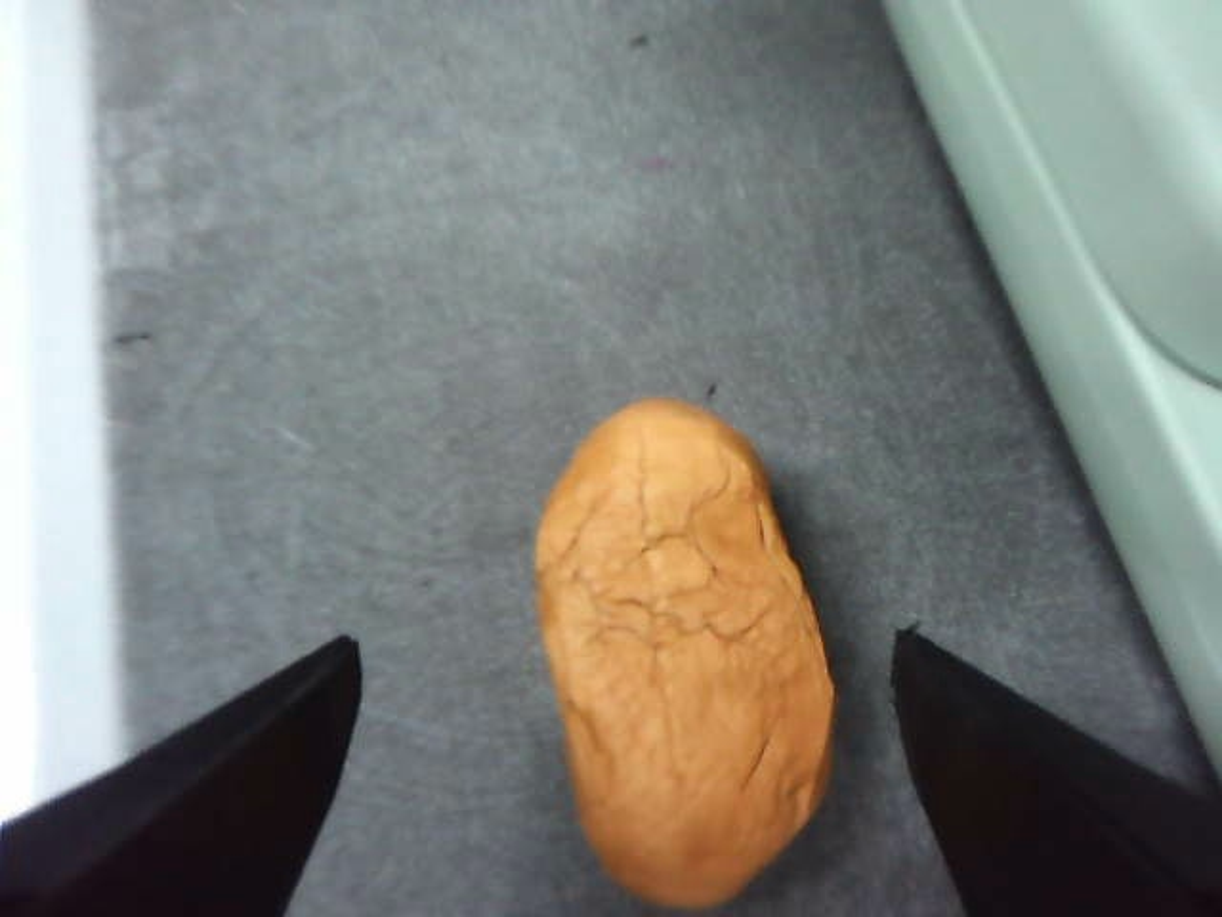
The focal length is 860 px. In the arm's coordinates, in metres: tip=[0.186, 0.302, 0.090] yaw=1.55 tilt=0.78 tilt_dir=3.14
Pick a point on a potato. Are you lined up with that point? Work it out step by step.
Potato: at (684, 650)
Spot straight below the gripper: (633, 686)
Gap right in the picture ≈ 0.009 m
Gap up in the picture ≈ 0.006 m
Picture right, in the arm's axes = (cos(yaw), sin(yaw)) = (cos(1.55), sin(1.55)) = (0.021, 1.000)
Picture up, in the arm's axes = (-sin(yaw), cos(yaw)) = (-1.000, 0.021)
Move = gap right × picture right + gap up × picture up = 0.009 × (0.021, 1.000) + 0.006 × (-1.000, 0.021) = (-0.006, 0.009) m
New position = tip + move = (0.186, 0.302) + (-0.006, 0.009) = (0.180, 0.311) m
Length of the move = √((-0.006)² + 0.009²) = 0.011 m
Lined up (within 0.02 m)? 0.011 < 0.02, so yes
